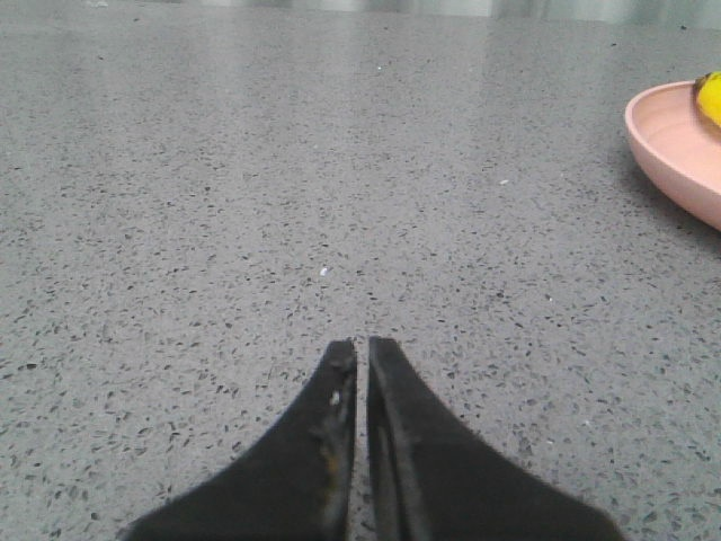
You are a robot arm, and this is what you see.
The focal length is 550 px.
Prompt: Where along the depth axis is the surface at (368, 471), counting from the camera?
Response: 152 mm

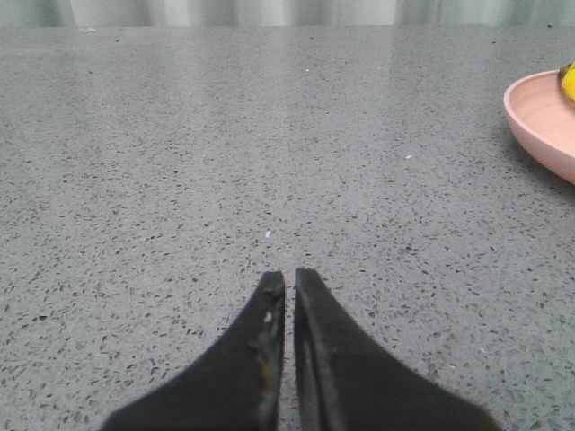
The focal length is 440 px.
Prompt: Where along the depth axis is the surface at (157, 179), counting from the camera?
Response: 277 mm

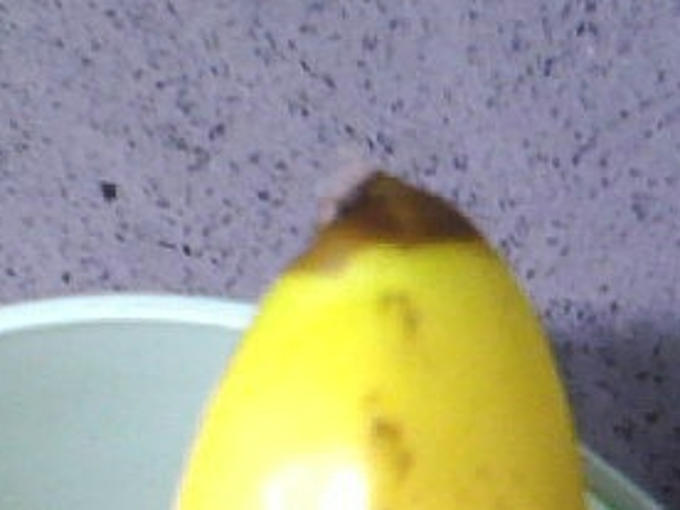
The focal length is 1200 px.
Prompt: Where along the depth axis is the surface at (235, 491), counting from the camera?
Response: 93 mm

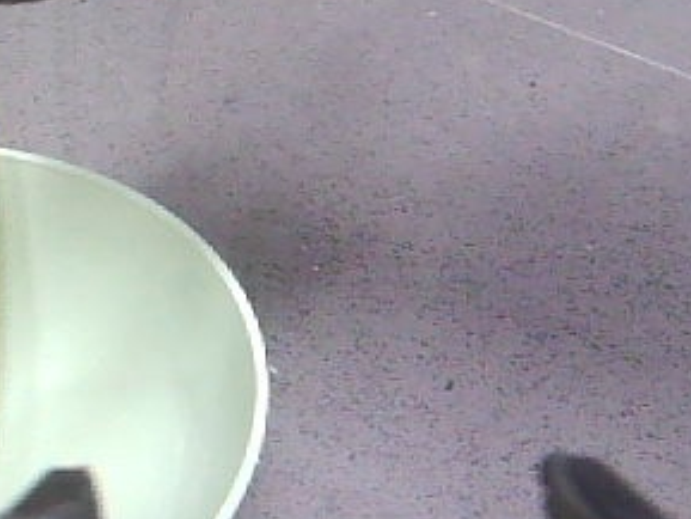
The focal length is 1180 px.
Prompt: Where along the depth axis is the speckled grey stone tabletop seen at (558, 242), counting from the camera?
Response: 524 mm

